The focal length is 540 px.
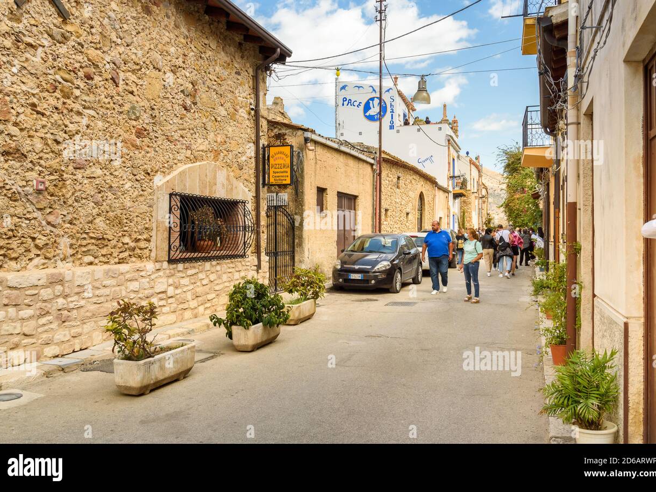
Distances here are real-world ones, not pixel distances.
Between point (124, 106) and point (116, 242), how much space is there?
2031 millimetres

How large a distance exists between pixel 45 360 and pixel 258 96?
7.26 m

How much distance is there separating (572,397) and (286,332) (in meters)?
5.75

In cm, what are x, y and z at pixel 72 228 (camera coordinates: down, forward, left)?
(-23, 715, 338)

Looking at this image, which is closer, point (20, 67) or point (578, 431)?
point (578, 431)

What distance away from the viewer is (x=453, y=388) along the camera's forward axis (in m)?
5.78

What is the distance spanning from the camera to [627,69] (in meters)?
3.58

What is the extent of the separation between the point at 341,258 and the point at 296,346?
691 centimetres

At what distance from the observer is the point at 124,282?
314 inches

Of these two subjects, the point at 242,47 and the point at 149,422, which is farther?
the point at 242,47

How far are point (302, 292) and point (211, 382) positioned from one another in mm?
4269

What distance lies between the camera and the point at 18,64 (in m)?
6.33

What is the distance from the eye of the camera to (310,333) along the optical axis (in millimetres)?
8823

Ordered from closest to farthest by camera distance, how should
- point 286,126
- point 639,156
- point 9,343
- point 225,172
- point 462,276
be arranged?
point 639,156, point 9,343, point 225,172, point 286,126, point 462,276

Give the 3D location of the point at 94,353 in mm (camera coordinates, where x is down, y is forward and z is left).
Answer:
(1405, 7044, 3046)

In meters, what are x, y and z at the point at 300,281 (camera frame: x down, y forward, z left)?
(0.66, 10.11, 0.52)

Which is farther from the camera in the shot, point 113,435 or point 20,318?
point 20,318

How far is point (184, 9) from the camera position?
948 cm

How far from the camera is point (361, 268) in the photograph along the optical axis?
1391cm

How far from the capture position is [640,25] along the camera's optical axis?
3.07 metres

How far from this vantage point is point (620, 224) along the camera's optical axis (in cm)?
369

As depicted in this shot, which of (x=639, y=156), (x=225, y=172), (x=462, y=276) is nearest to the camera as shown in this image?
(x=639, y=156)

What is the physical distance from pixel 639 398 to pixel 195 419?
3.45 m
